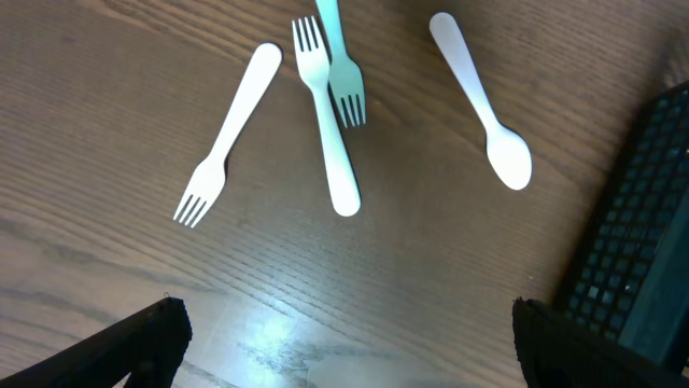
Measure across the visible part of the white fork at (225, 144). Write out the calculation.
Physical size ≈ 16.3 cm
Edge pixels: (186, 224), (275, 45)
Size in pixels = √((275 - 186)² + (224 - 45)²) = 200 px
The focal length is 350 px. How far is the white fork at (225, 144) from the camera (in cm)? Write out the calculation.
Depth = focal length × physical size / size in pixels = 350 × 16.3 / 200 = 28.5 cm
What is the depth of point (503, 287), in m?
0.290
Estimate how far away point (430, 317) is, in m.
0.288
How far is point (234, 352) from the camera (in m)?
0.285
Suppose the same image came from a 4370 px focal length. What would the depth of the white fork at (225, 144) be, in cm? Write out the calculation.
Depth = focal length × physical size / size in pixels = 4370 × 16.3 / 200 = 356.2 cm
